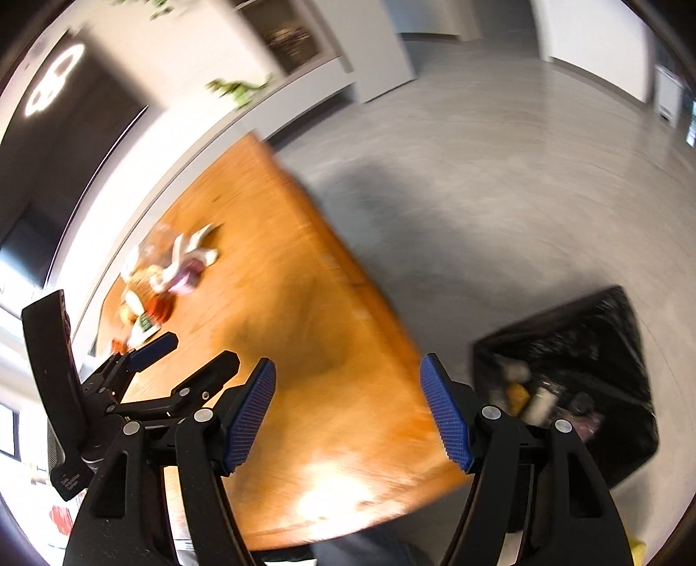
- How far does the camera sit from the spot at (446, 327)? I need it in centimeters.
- Roughly 58.2 cm.
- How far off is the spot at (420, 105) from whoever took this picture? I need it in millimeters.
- 983 mm or so.
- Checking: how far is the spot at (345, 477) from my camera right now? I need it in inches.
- The camera is 6.3 in from the spot at (345, 477).
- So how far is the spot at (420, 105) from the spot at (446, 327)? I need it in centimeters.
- Approximately 103.0 cm.
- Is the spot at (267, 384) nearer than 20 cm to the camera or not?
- Yes.
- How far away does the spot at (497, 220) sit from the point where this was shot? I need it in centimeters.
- 62.6 cm or so.
